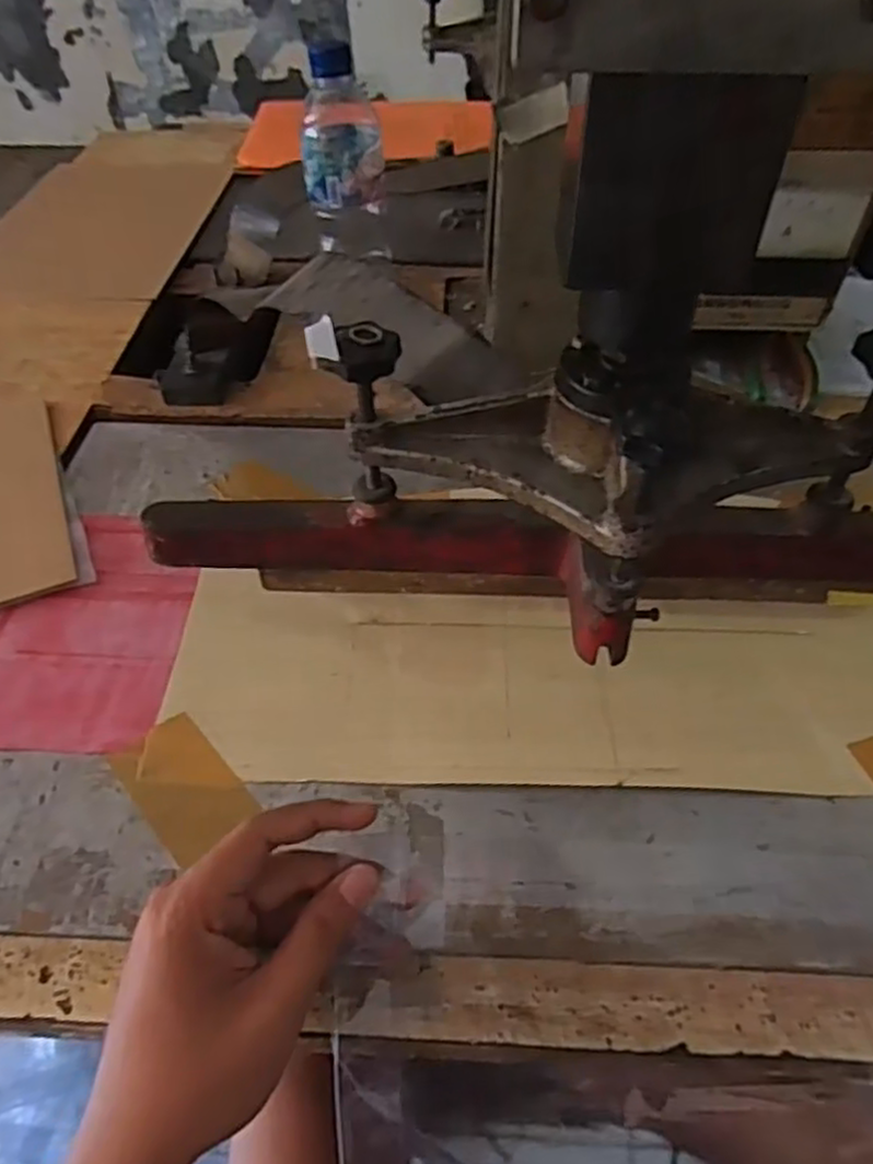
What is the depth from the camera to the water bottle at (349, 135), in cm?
62.8
